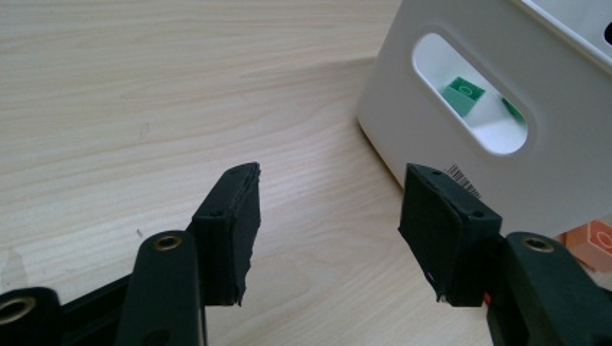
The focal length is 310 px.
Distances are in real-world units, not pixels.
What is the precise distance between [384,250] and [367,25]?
0.297 metres

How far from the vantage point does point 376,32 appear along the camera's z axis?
38.6 cm

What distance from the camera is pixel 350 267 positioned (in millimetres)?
206

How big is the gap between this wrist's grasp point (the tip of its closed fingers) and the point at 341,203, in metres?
0.120

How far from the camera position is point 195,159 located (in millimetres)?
225

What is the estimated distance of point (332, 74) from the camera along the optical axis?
319 mm

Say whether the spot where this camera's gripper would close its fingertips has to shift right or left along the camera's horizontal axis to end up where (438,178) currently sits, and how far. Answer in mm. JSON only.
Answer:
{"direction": "right", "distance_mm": 23}

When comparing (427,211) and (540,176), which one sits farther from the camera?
(540,176)

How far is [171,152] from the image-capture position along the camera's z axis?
0.224 metres

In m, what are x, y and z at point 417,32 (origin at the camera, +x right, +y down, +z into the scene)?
(0.067, -0.085, 0.188)

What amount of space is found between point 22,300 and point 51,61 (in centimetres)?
26.6

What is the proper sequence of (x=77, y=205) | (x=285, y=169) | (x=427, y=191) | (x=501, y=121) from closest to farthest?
1. (x=427, y=191)
2. (x=77, y=205)
3. (x=285, y=169)
4. (x=501, y=121)

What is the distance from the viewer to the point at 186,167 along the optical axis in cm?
21.9

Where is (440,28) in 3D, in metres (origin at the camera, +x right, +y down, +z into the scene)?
(0.075, -0.081, 0.173)

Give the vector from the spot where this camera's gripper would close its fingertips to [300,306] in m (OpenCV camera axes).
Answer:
(-0.013, 0.072, 0.072)

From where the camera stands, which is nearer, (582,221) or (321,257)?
(582,221)

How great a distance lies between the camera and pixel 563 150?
0.449 feet

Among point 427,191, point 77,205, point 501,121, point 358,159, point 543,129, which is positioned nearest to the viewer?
point 427,191

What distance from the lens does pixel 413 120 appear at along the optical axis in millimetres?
210

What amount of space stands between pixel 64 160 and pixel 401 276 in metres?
0.235

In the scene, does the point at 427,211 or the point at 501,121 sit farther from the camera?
the point at 501,121

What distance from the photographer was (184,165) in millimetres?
220

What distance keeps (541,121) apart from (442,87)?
207 millimetres

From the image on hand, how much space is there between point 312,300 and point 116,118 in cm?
18.9

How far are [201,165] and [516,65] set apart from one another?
19.5 centimetres

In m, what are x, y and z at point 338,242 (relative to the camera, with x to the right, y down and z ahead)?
(0.022, 0.048, 0.214)

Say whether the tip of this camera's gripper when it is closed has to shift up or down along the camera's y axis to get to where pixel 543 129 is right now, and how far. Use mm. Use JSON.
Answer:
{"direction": "up", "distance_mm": 27}
